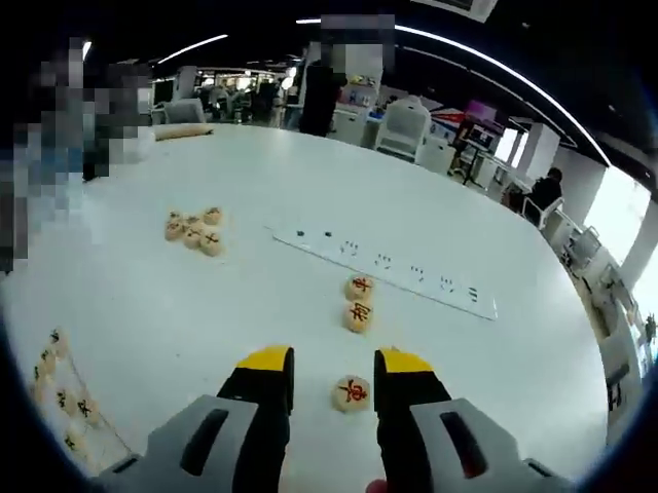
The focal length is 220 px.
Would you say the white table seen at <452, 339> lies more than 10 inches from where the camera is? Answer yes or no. No
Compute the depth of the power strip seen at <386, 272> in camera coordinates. Approximately 9.3 inches.
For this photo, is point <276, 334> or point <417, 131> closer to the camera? Closer: point <276, 334>
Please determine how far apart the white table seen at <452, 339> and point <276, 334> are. I'd say 6.5 inches.
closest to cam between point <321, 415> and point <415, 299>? Point <321, 415> is nearer the lens.
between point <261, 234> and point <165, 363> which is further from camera Point <261, 234> is the more distant one.
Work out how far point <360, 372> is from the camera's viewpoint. Somewhere near 5.7 inches.
